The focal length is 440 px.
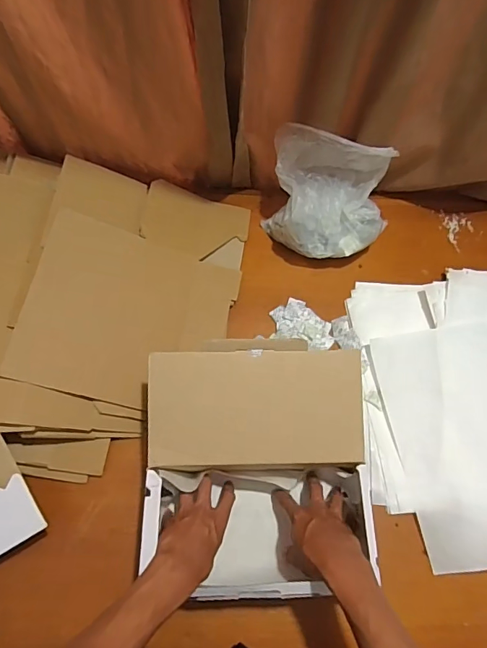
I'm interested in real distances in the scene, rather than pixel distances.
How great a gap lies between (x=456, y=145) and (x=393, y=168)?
12.7cm

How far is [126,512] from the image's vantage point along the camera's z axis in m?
0.642

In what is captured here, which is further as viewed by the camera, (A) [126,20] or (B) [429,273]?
(B) [429,273]

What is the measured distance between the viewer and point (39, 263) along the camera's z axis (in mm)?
649

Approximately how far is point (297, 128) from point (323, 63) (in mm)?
112

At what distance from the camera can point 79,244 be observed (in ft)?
2.240

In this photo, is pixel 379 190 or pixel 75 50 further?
pixel 379 190

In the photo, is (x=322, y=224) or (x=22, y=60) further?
(x=322, y=224)

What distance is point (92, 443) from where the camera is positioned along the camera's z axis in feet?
2.145

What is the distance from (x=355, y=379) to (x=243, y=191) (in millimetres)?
455

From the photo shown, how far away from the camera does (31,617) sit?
589 mm

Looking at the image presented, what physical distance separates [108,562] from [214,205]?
1.992 feet

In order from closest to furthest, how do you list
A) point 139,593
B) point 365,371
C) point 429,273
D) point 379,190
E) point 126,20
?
point 139,593 → point 126,20 → point 365,371 → point 429,273 → point 379,190

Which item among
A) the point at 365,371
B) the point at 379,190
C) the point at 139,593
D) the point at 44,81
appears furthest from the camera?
the point at 379,190

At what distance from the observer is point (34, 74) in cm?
57.7

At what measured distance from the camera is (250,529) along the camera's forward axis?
24.11 inches

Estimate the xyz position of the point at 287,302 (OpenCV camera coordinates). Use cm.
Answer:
(7.6, -3.7, 76.0)

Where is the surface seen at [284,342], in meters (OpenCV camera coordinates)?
(0.055, 0.025, 0.586)

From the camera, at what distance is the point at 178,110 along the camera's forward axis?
0.662m

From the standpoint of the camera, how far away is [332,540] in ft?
1.625

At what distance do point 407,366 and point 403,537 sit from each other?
9.88 inches

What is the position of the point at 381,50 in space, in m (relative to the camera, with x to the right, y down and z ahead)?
(0.181, -0.359, 0.574)

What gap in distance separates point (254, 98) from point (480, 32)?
0.991 feet
